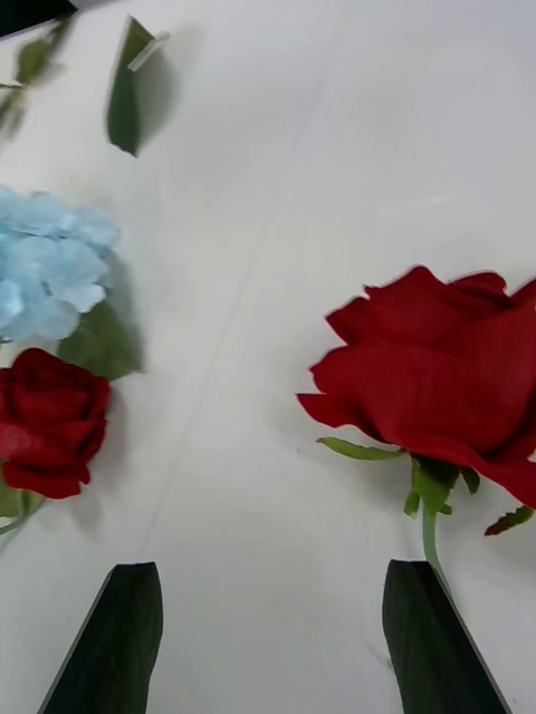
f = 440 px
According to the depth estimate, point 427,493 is 0.162 m from the camera.
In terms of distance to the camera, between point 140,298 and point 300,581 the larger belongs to point 140,298.
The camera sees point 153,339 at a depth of 0.284 m.
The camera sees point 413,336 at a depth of 0.128 m.
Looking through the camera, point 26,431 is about 0.241 m away.
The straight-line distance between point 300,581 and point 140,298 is 0.204 m.
